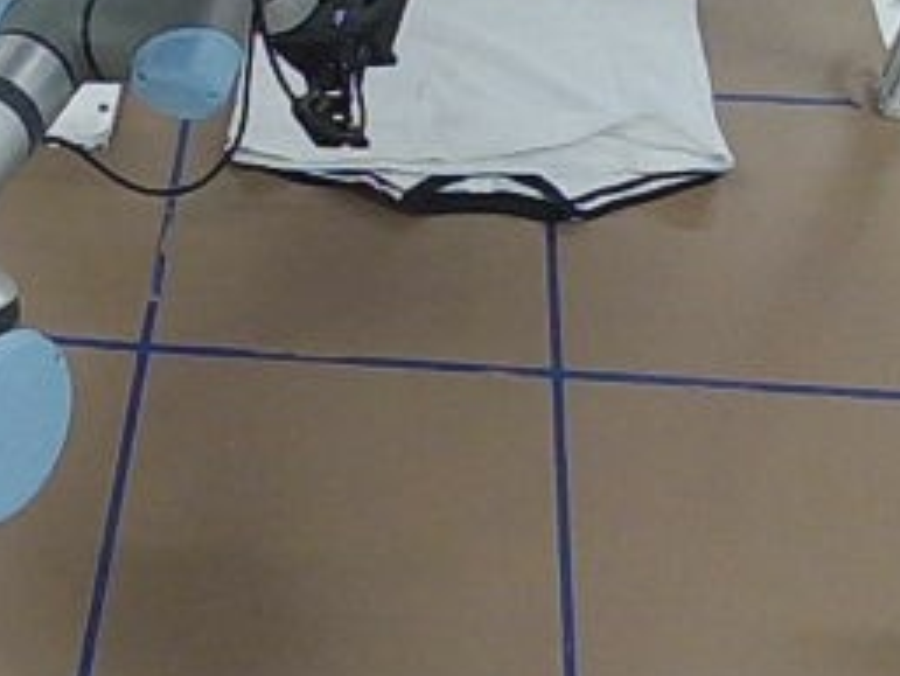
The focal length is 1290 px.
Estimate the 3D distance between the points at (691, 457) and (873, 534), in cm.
16.7
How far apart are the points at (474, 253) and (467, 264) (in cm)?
1.7
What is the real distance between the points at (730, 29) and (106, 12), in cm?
85.2
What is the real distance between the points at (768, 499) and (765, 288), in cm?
25.1
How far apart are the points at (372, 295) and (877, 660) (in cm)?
56.4
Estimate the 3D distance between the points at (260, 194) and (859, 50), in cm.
72.2
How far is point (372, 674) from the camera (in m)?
1.061
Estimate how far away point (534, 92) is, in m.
1.455
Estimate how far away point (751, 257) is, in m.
1.326
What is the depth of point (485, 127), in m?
1.407
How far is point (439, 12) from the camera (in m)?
1.522
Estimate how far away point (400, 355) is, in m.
1.254
